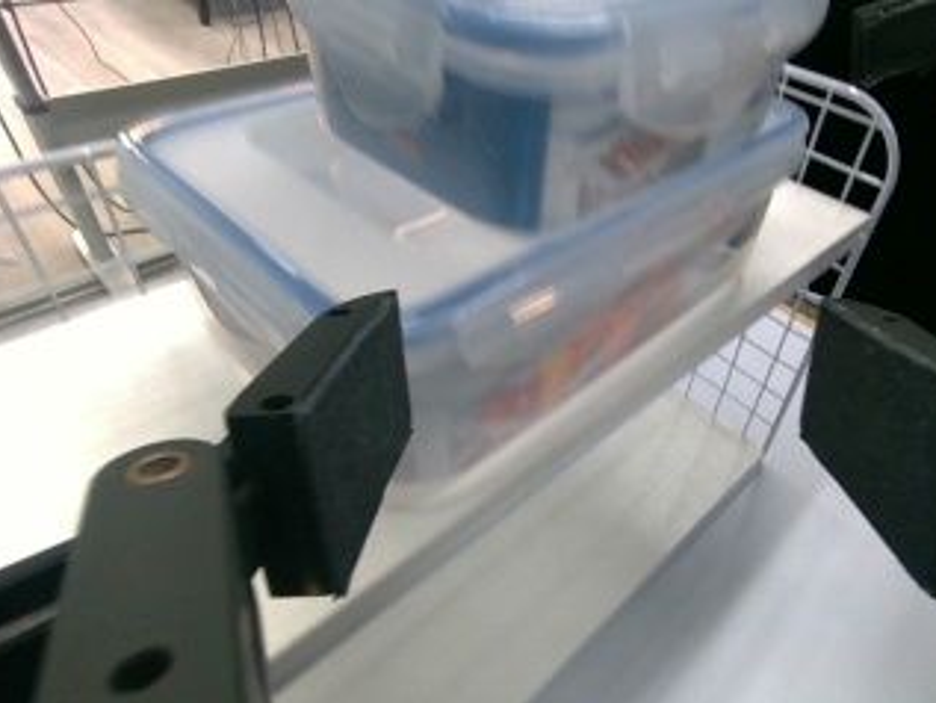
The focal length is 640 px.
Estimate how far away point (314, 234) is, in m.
0.144
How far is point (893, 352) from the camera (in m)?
0.090
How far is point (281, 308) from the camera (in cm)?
13.5
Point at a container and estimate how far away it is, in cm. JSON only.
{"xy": [530, 104], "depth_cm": 12.9}
